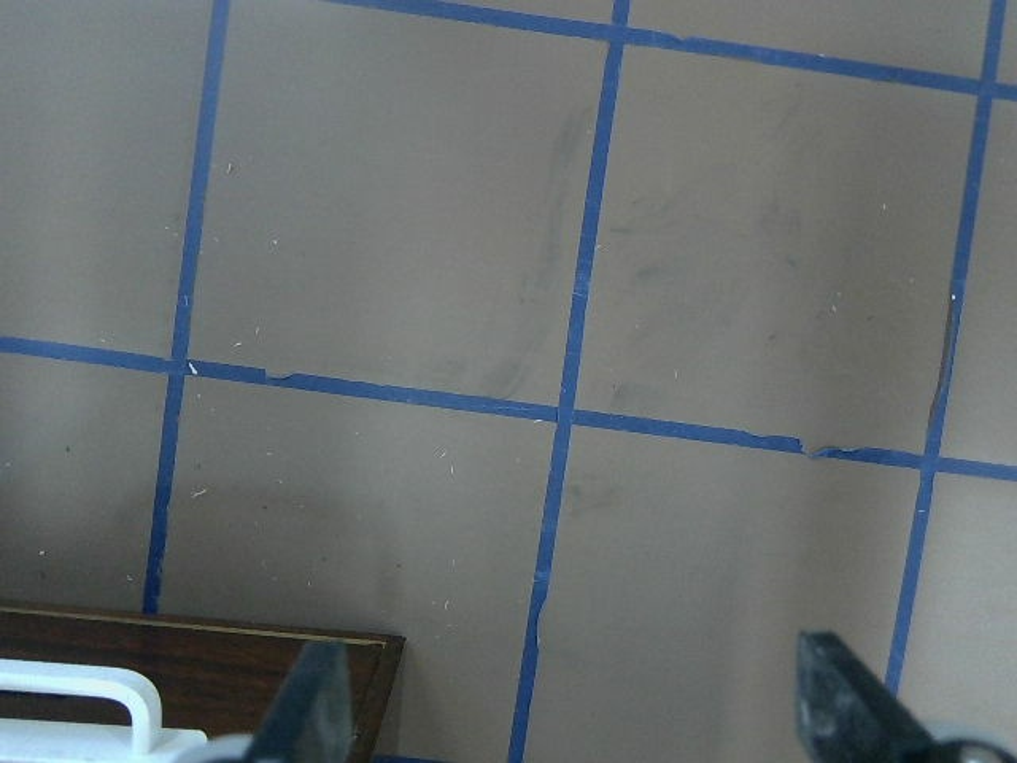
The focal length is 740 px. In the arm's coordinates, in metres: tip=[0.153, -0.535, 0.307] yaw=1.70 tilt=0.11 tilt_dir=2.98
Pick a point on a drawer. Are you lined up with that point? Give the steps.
Drawer: at (240, 670)
Spot straight below the gripper: (519, 478)
Error right in the image ≈ -0.159 m
Error up in the image ≈ -0.095 m
Image right, in the arm's axes = (cos(yaw), sin(yaw)) = (cos(1.70), sin(1.70)) = (-0.129, 0.992)
Image up, in the arm's axes = (-sin(yaw), cos(yaw)) = (-0.992, -0.129)
Move = error right · image right + error up · image up = -0.159 · (-0.129, 0.992) + (-0.095) · (-0.992, -0.129) = (0.115, -0.145) m
Goal = tip + move = (0.153, -0.535) + (0.115, -0.145) = (0.268, -0.680) m
Distance to move = √(0.115² + (-0.145)²) = 0.185 m
Lined up (within 0.02 m)? 0.185 ≥ 0.02, so no
